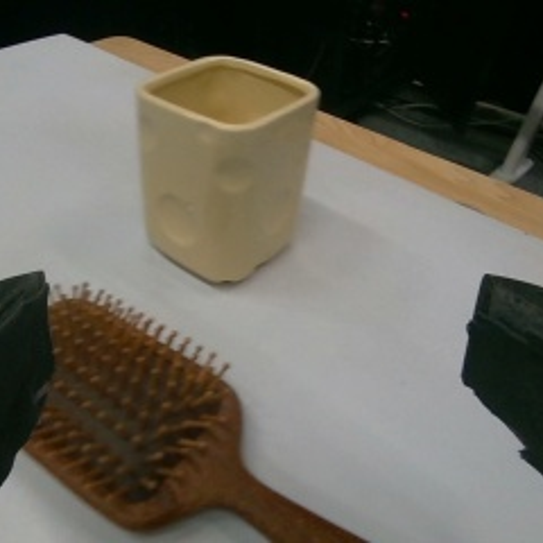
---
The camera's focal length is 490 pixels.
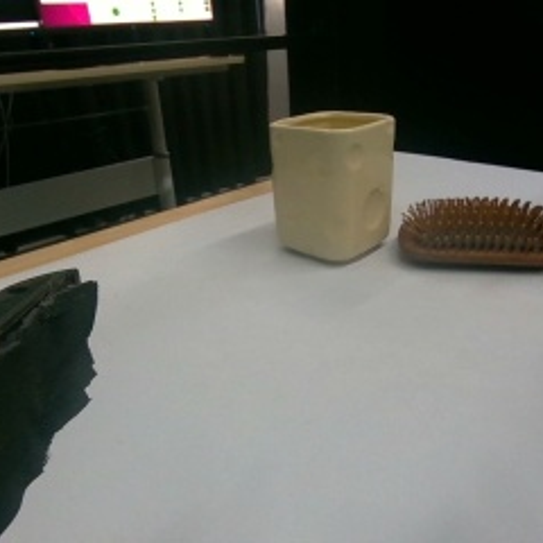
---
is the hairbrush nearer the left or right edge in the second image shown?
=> right
